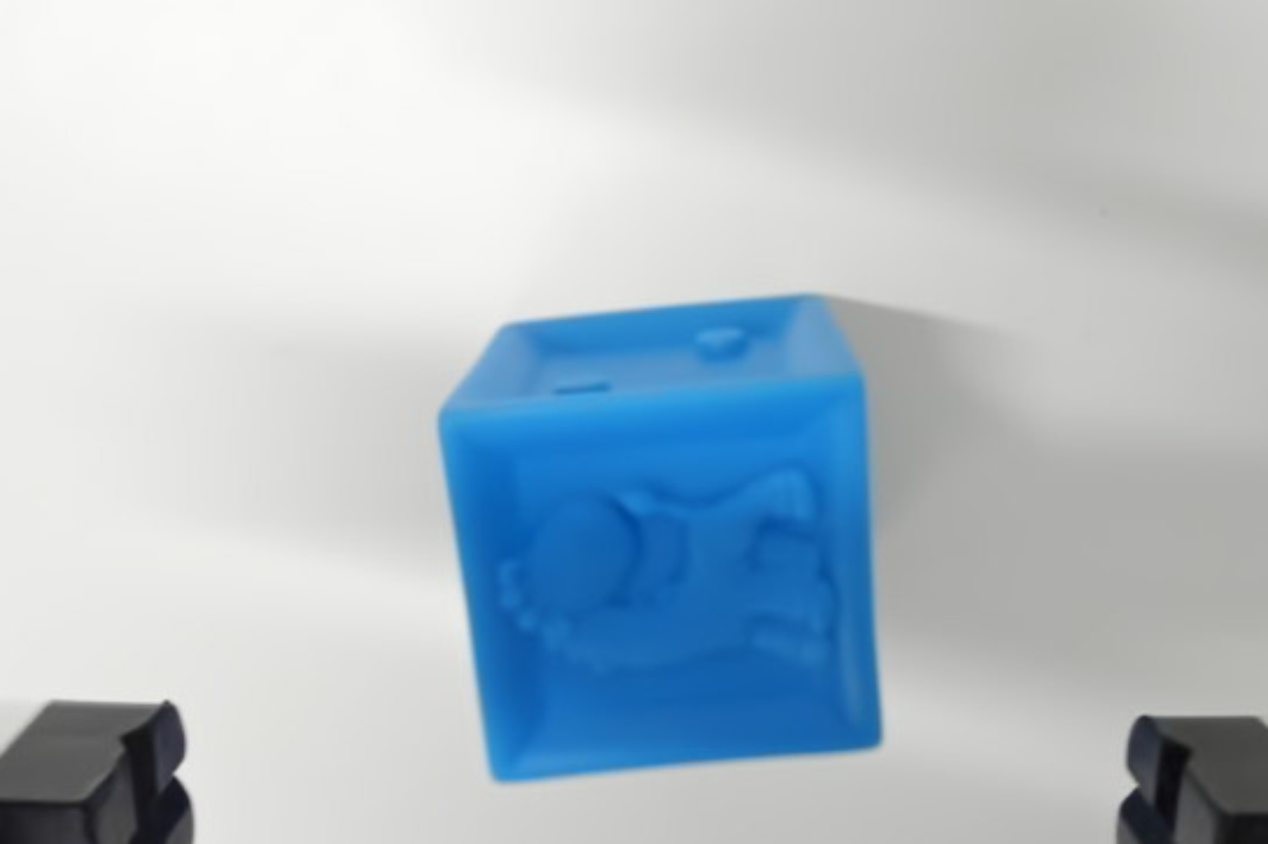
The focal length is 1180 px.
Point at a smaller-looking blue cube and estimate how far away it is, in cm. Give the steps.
Pixel: (658, 467)
Endpoints: (461, 555), (867, 518)
Span in the image = sqrt((867 - 461)^2 + (555 - 518)^2) = 408 px
Real span ≈ 5.1 cm
Depth = focal length * real span / span in the image = 1180 * 5.1 / 408 = 14.8 cm
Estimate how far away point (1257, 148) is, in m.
0.185
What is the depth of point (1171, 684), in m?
0.212
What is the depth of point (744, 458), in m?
0.146
